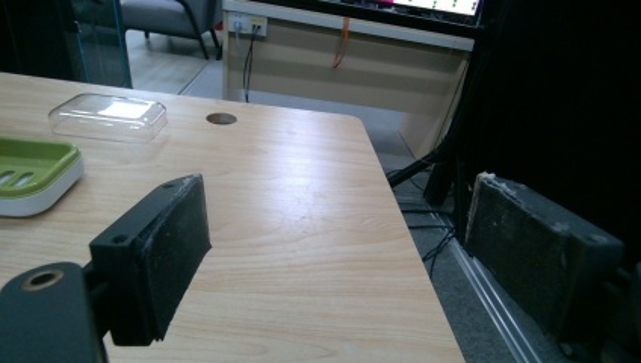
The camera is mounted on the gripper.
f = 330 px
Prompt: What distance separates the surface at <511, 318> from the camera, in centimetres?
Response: Depth: 108.3 cm.

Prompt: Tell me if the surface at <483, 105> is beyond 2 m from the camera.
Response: No.

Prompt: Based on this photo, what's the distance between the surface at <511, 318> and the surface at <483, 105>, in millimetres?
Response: Approximately 767 mm.

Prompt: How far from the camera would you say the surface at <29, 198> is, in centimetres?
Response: Looks like 28.1 cm.

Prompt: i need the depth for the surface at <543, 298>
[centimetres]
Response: Maybe 7.3 cm.

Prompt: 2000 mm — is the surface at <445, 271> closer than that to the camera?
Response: Yes.

